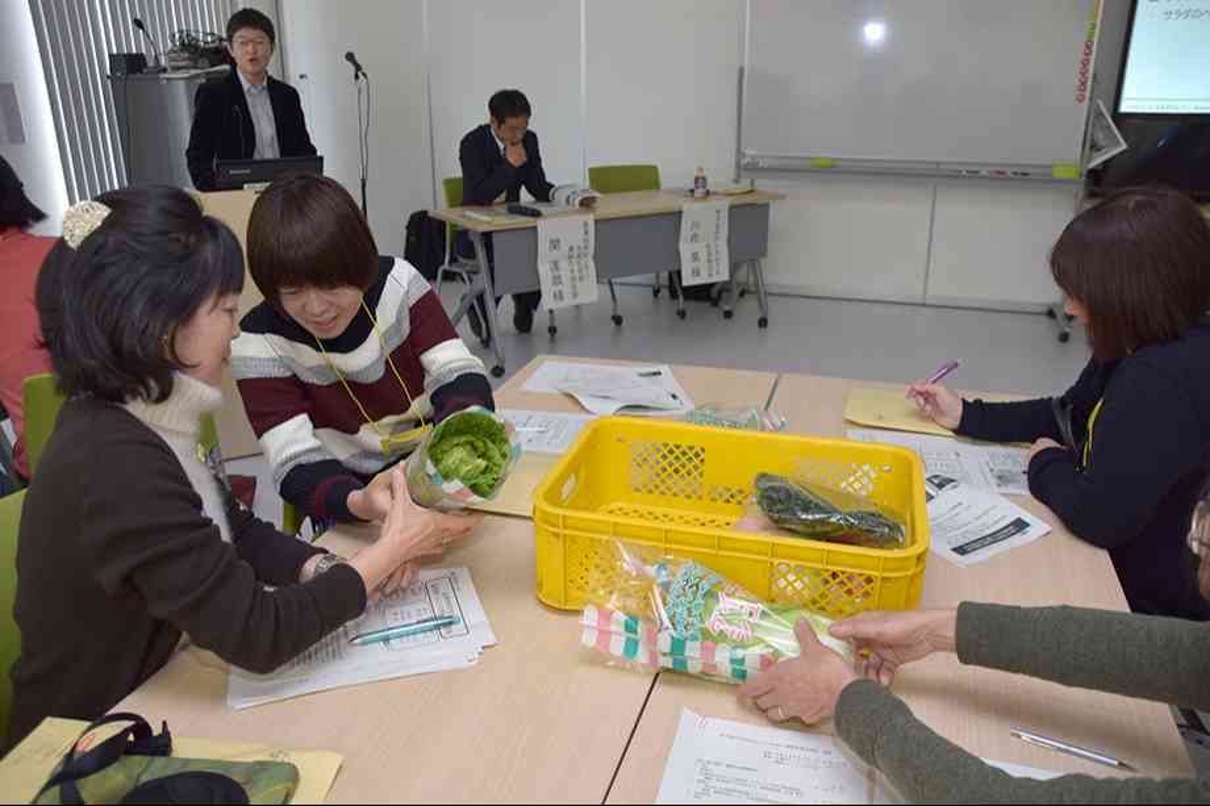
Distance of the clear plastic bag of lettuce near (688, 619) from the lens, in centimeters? 129.7 centimeters
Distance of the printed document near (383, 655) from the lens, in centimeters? 134.3 centimeters
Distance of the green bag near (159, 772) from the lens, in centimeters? 114.2 centimeters
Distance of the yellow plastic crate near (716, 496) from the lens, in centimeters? 165.8 centimeters
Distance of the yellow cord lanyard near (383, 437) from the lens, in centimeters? 195.9 centimeters
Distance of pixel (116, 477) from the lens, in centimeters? 124.9 centimeters
